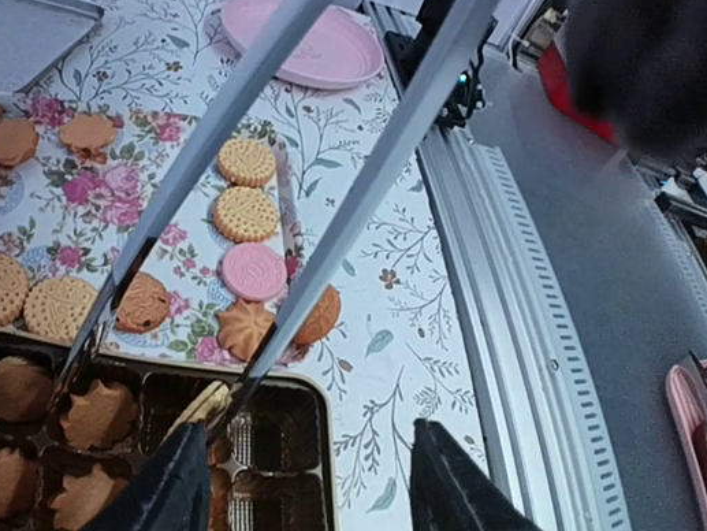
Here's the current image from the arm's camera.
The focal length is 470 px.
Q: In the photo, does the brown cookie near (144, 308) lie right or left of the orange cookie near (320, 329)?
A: left
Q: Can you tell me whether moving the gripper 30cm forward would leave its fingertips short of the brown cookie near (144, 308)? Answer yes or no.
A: No
